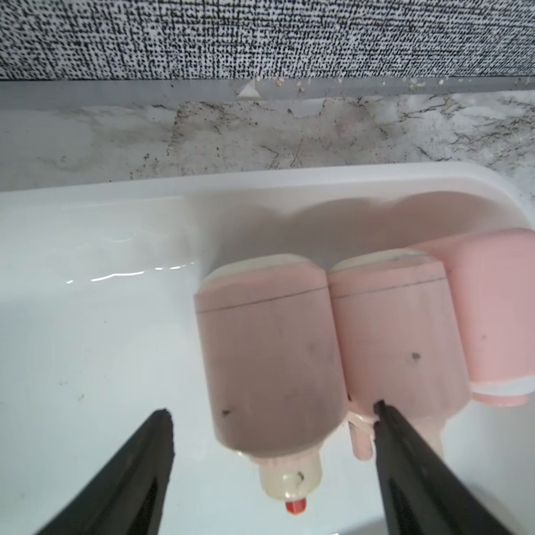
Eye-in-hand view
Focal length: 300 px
quick one: does the boxed sharpener move right or left to get to the white box at column 41, row 194? -> Left.
Relative to the white box at column 41, row 194, is the boxed sharpener up or down in the image? -> Down.
